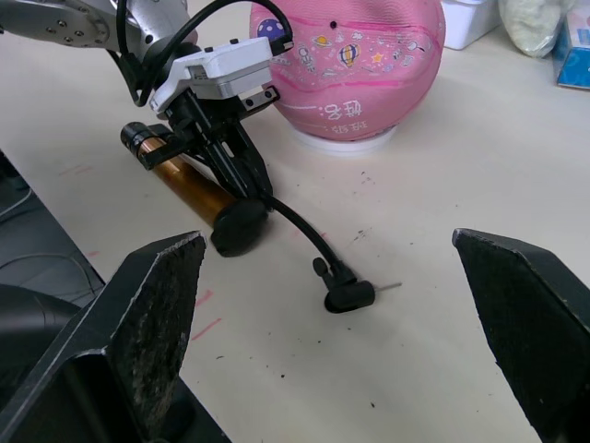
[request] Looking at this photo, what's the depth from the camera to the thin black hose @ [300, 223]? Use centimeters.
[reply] 27 cm
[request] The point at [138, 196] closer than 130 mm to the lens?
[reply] no
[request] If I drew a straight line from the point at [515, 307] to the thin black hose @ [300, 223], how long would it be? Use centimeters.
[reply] 20 cm
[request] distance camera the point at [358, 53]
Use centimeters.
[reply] 30 cm
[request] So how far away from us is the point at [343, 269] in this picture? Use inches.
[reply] 9 in
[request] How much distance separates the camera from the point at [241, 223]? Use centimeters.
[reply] 25 cm
